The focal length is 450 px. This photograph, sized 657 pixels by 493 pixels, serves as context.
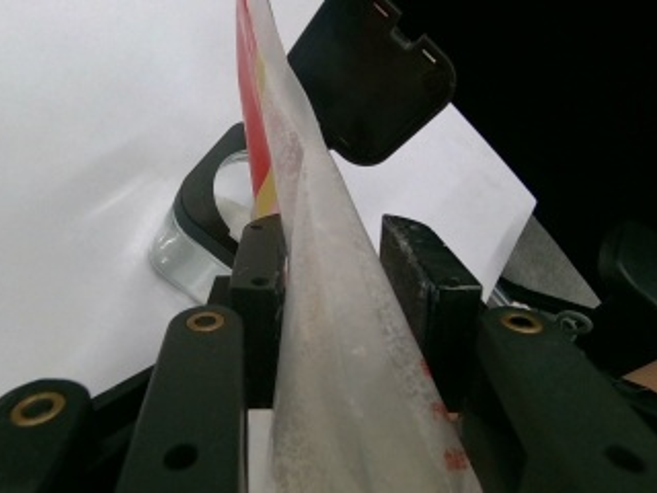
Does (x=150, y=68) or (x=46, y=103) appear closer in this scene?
(x=46, y=103)

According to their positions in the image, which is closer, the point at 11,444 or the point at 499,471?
the point at 11,444

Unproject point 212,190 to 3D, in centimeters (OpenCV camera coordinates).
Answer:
(-5.4, -2.6, 20.4)

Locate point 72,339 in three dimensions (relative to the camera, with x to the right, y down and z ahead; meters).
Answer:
(-0.135, 0.050, 0.224)

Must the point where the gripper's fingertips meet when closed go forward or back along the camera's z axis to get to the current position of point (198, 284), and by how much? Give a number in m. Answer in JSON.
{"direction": "forward", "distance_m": 0.153}

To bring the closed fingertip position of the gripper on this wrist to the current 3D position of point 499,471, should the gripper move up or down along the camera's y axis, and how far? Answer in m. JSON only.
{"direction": "down", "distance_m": 0.032}

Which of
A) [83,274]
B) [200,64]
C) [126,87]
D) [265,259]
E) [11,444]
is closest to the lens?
[11,444]

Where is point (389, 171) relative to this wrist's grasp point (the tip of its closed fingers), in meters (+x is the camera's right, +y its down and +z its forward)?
(0.052, -0.067, 0.281)

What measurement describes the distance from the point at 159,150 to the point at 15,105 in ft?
0.280

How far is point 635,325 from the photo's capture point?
0.376 m

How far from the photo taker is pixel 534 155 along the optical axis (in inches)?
44.44

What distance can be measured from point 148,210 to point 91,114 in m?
0.073

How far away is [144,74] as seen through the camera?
300 mm

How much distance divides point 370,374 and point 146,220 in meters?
0.232

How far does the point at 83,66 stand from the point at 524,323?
307 millimetres

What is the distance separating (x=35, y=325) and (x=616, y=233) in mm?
428

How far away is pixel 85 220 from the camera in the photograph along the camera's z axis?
9.73 inches

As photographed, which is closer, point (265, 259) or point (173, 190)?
point (265, 259)

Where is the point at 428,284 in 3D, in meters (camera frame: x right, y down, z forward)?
(0.018, 0.007, 0.082)

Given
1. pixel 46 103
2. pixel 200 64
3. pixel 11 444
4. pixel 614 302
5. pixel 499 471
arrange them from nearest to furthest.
pixel 11 444 < pixel 499 471 < pixel 46 103 < pixel 200 64 < pixel 614 302

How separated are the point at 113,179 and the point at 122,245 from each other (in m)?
0.043

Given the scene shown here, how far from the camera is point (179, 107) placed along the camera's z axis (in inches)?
12.05

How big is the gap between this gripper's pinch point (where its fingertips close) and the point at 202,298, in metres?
0.173

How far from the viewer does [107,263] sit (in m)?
0.246

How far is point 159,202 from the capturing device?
275mm

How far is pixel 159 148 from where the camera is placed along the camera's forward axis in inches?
11.31

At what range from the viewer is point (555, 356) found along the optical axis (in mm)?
69
